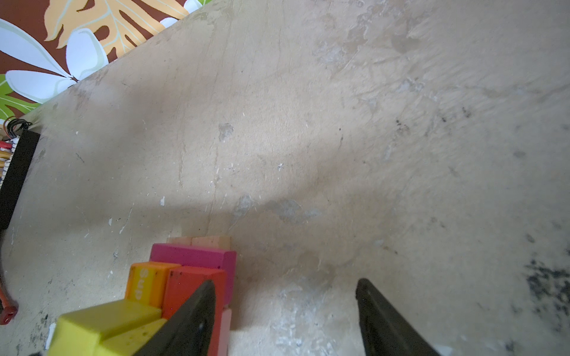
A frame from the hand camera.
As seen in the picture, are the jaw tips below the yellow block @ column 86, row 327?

no

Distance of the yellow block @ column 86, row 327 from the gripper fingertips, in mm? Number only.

85

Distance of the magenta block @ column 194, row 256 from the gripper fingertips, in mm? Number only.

64

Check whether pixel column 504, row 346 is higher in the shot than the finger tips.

no

